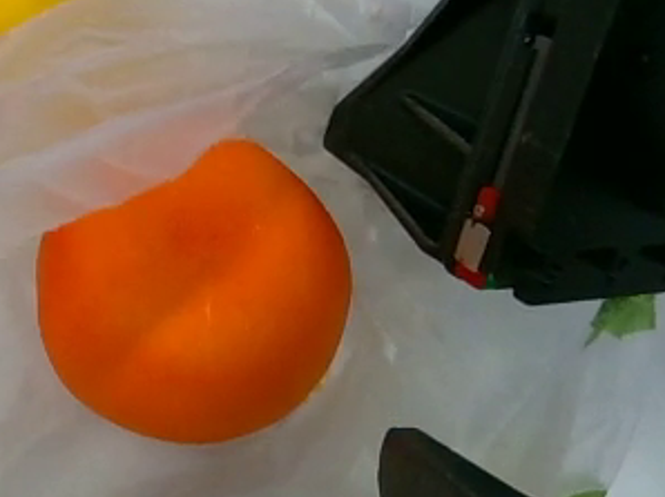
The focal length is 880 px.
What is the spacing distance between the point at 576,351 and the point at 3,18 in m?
0.198

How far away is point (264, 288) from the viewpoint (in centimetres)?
21.8

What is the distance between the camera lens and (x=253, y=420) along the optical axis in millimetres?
222

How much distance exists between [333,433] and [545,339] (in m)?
0.073

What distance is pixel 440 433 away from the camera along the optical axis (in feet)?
0.817

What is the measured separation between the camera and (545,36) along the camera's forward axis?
165 millimetres

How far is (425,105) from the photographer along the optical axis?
21.1 centimetres

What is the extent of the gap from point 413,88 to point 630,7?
65mm

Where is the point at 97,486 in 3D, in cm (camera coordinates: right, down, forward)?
(-6.1, 6.2, 21.4)

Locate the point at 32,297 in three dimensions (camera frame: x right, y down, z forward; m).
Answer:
(-0.080, 0.013, 0.224)

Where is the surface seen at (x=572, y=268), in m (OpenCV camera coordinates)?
(0.046, 0.004, 0.177)

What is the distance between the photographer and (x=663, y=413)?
27.8 centimetres

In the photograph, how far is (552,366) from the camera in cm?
26.9

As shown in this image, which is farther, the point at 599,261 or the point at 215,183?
the point at 215,183

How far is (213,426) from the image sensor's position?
0.217 metres

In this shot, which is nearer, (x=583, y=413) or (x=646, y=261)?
(x=646, y=261)

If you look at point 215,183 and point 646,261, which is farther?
point 215,183

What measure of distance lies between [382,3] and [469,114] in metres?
0.097

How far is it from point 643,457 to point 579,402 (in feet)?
0.086

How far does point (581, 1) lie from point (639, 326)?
0.154 m

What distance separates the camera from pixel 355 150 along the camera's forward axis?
232mm
